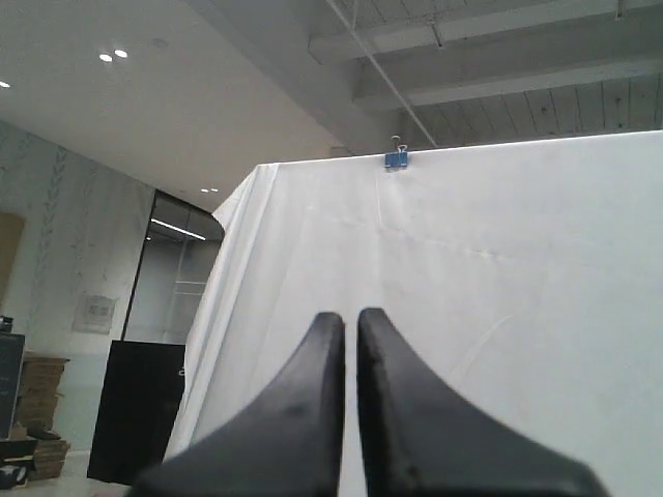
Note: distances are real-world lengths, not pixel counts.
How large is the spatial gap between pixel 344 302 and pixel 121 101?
417.2cm

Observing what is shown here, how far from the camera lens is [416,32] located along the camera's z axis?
3972 mm

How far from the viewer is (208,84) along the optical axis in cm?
419.3

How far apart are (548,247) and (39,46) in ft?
13.79

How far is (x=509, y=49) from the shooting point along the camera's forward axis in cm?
423.9

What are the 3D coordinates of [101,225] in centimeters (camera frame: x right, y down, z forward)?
(-266.7, -3.4, 597.0)

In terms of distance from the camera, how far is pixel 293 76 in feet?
13.91

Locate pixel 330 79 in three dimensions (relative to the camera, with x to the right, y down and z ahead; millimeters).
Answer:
(3, -1367, 4692)

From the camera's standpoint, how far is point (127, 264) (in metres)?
6.28

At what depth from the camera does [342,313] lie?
1085 millimetres

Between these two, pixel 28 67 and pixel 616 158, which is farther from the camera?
pixel 28 67

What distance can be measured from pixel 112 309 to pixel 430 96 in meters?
4.36

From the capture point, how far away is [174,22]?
3.53 metres

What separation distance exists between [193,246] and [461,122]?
12.842 feet

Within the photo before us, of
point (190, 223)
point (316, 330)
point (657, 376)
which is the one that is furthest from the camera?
point (190, 223)

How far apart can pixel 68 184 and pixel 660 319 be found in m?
5.92

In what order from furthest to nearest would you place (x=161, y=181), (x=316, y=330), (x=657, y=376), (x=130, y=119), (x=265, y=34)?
(x=161, y=181) > (x=130, y=119) > (x=265, y=34) > (x=657, y=376) > (x=316, y=330)

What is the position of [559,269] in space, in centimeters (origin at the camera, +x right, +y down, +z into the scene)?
(40.1, 7.3, 90.0)

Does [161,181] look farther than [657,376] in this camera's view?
Yes

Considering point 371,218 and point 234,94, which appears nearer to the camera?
point 371,218

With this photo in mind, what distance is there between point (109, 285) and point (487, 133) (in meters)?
4.68

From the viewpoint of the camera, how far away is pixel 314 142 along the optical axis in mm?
4920

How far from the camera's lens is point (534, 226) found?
94.9 centimetres
